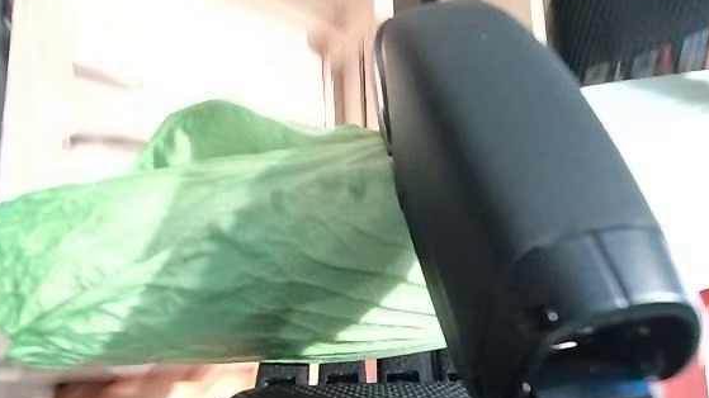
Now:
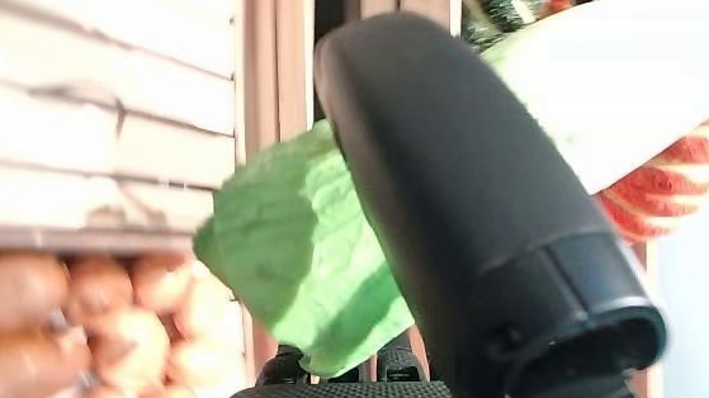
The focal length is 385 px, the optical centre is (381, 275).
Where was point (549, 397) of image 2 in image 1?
on the gripper
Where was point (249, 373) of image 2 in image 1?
out of view
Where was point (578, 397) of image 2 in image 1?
on the gripper
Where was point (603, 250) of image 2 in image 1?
on the gripper
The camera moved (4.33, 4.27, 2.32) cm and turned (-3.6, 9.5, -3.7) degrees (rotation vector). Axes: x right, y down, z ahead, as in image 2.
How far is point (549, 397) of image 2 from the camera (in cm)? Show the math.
Match in image 1: it moves with the camera, so can't triangulate
Estimated depth ≈ 5.5 cm
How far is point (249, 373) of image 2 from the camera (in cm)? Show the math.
Match in image 1: out of view, so can't triangulate
Estimated depth ≈ 48.4 cm
